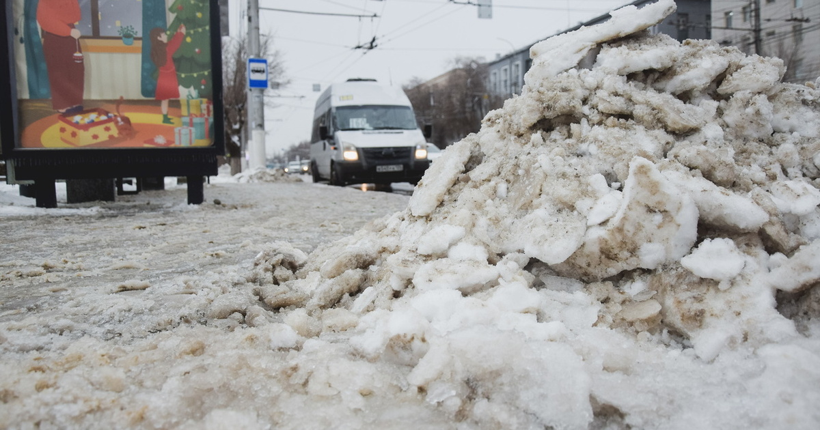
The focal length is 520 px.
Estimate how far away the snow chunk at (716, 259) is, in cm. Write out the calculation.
Edges: (680, 261), (745, 261)
Real size ~ 23.5 cm
Apparent size = 745 - 680 = 65 px
Depth = focal length * real size / apparent size = 520 * 23.5 / 65 = 188.0 cm
